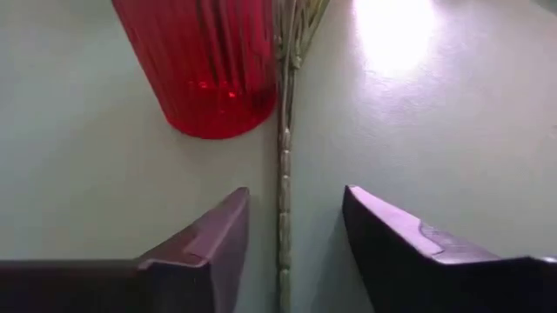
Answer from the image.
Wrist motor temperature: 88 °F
For this image, determine the depth of the spot at (x=443, y=37). Report lengths in m. 0.149 meters.
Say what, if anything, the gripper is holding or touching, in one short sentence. The gripper doesn't appear to be holding anything, as its fingers are apart with a gap on each side of the thin strand.
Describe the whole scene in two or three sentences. A shiny red, ribbed, cup-like object sits near the top of a pale grey-green surface. Beside it lies a long, thin, knobbly strand that looks like a stem and branches near the top. Two dark gripper fingers come in from the lower left and right, and a bright glare shows at the upper right.
Please compare the green table at pixel (x=396, y=35) and the spot at (x=117, y=170) and say which is nearer to the camera. The spot at (x=117, y=170).
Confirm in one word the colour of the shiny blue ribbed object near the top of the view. Red
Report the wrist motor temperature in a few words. 88 °F
